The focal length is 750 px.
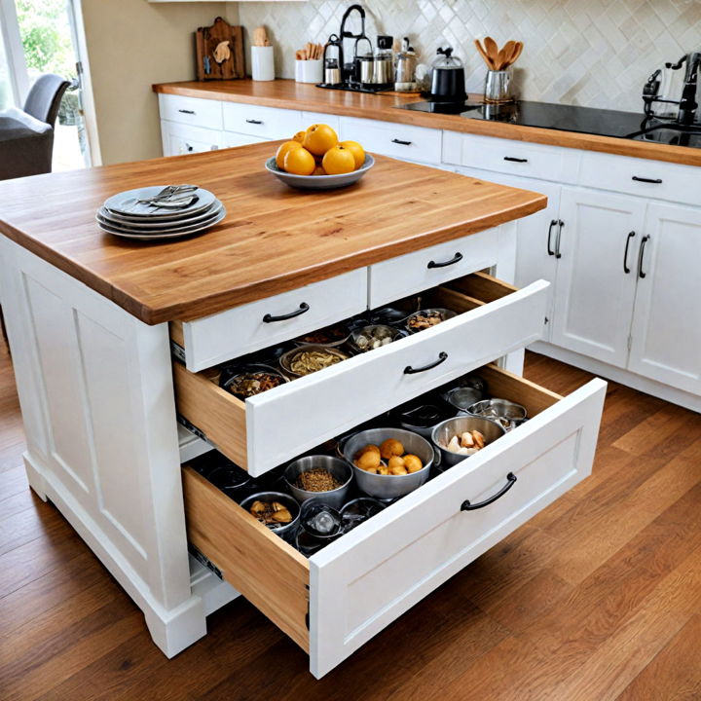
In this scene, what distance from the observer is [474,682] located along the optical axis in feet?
5.15

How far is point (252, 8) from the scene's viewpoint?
4.51 meters

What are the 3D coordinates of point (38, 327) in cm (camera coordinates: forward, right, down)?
(178, -74, -5)

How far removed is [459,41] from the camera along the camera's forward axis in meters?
3.61

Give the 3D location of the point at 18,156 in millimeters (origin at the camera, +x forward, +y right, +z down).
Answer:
(3086, -1362, -796)

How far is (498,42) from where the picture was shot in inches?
135

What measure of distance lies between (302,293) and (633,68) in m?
2.25

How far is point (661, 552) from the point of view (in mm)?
1953

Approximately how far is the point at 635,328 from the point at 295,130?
192 cm

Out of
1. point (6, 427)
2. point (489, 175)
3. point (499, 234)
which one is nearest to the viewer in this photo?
point (499, 234)

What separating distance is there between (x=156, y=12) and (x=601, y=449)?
3456 mm

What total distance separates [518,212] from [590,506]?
878 millimetres

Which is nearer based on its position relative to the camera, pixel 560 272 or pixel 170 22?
pixel 560 272

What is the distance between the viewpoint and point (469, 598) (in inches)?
70.7

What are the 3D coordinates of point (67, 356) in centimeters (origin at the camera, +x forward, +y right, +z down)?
(166, -62, 1)

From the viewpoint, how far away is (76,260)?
1408 mm

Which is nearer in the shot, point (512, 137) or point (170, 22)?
point (512, 137)

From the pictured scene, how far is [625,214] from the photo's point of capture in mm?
2582

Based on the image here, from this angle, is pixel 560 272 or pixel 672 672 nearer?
pixel 672 672

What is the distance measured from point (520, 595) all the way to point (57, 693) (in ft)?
3.43

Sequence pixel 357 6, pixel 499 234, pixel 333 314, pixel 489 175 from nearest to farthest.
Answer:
1. pixel 333 314
2. pixel 499 234
3. pixel 489 175
4. pixel 357 6

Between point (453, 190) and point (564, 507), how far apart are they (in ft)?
3.07

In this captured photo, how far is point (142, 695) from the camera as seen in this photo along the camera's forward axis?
153cm
